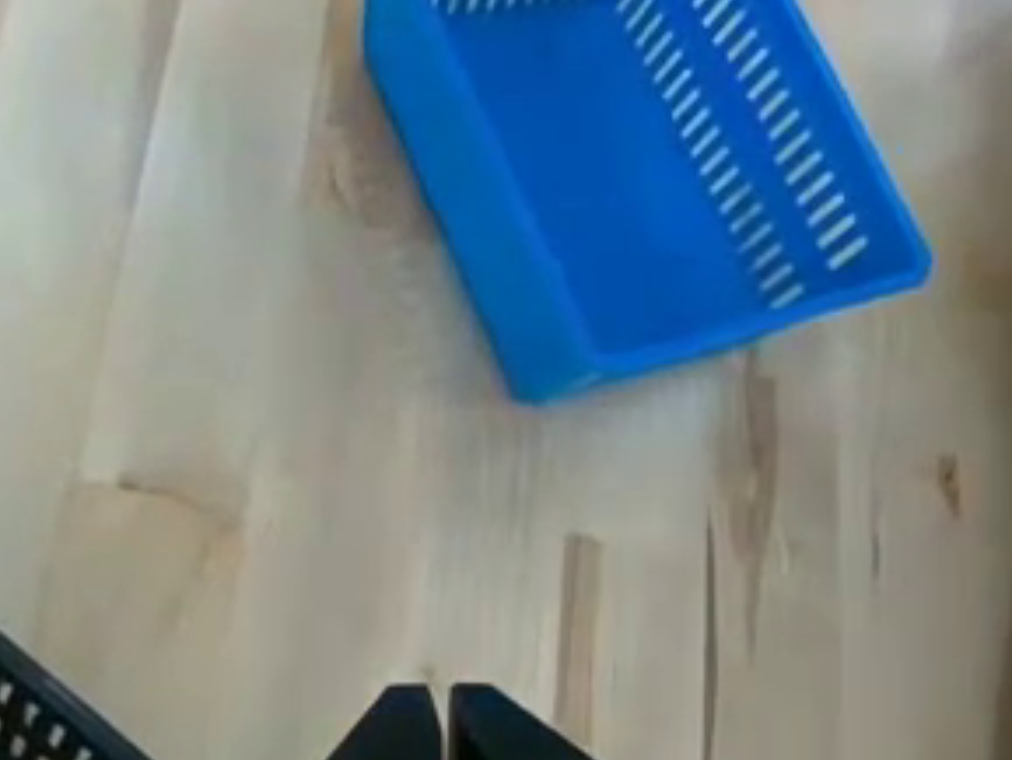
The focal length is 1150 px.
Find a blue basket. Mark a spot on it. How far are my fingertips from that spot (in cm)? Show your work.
Where the fingertips would meet: at (465, 751), depth ≈ 10.9 cm
Blue basket: at (656, 180), depth ≈ 35.0 cm
Forward = object depth - fingertip depth = 35.0 - 10.9 = 24.1 cm
Right of the fingertips ≈ 8.2 cm
Down from the fingertips ≈ -13.3 cm
Total distance = √(forward² + right² + down²) = √(24.1² + 8.2² + (-13.3)²) = 28.7 cm
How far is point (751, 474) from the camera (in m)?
0.330
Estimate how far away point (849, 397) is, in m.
0.348
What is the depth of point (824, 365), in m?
0.349
